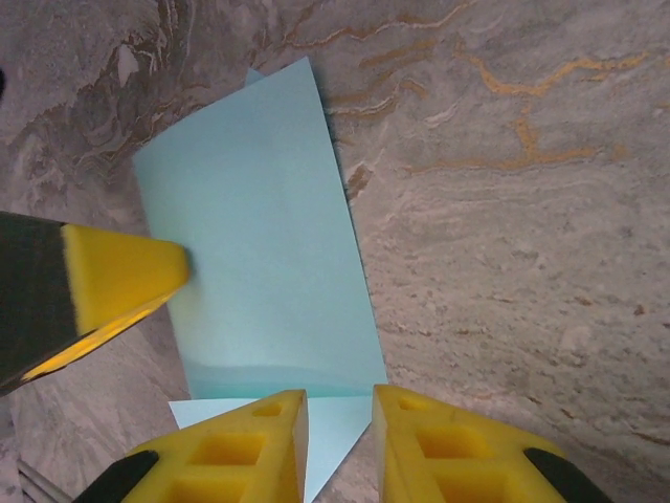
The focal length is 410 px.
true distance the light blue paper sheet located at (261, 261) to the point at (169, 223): 52mm
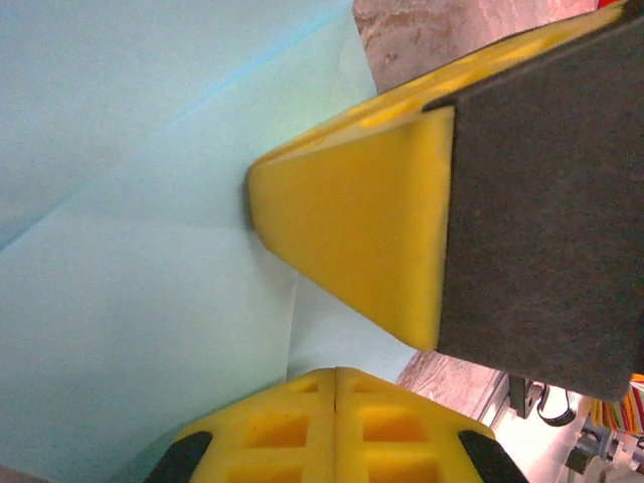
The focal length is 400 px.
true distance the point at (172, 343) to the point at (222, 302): 11mm
